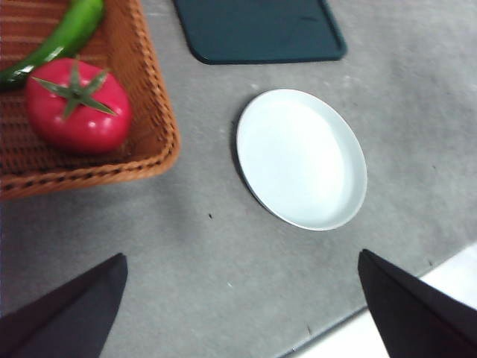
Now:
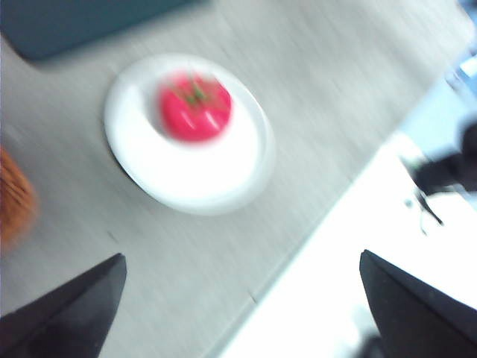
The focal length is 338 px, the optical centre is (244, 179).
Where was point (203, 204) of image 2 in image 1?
[292, 224]
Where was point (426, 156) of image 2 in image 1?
out of view
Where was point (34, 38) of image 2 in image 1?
[205, 44]
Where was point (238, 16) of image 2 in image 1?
[362, 80]
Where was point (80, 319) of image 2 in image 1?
on the gripper
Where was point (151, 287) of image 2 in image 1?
[227, 278]
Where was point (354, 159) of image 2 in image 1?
[437, 241]
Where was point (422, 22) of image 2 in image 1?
out of view
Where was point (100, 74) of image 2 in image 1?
[242, 88]
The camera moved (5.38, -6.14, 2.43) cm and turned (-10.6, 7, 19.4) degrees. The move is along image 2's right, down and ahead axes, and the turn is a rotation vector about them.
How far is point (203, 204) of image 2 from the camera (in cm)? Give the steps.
Match in image 1: (292, 224)
Lens distortion: small
With the camera's turn undone = (292, 224) rotated by (10.6, -7, -19.4) degrees = (253, 151)
Parallax in y = 151 - 204 = -53 px
Pixels from centre = 151 - 179 = -28 px
Depth = (focal length × move down - pixels from centre × move ahead) / parallax = (338 × (-6.14) - (-28) × 2.43) / (-53) = (-2075.32 - (-68.04)) / (-53) = -2007.28 / (-53) = 37.9 cm
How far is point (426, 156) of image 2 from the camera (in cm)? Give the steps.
Match in image 1: out of view, so can't triangulate
Estimated depth ≈ 56.4 cm
